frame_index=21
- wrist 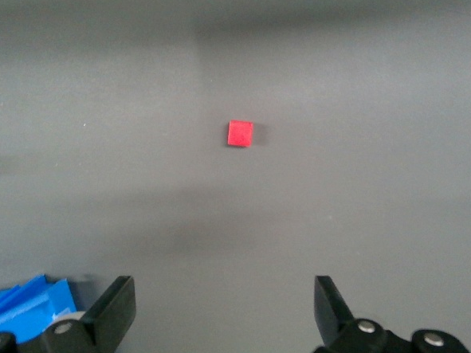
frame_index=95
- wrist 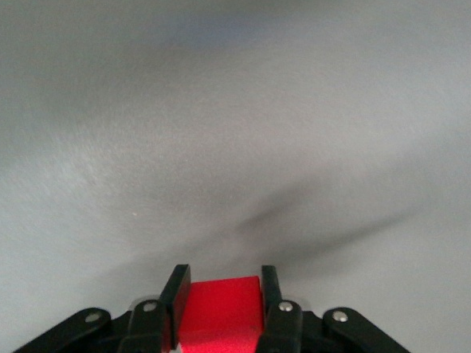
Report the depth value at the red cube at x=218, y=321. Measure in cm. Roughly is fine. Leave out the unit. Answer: 13
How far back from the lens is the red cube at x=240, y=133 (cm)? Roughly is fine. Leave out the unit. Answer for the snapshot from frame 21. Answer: 48
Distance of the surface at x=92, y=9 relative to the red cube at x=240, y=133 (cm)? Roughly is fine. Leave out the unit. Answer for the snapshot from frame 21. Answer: 31
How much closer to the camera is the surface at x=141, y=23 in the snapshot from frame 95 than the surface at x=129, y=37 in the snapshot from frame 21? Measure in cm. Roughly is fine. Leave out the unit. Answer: 32
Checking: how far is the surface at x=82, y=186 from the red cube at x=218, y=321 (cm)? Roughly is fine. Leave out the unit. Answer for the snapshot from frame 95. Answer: 12
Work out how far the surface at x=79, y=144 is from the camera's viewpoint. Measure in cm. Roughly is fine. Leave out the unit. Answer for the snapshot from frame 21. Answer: 53
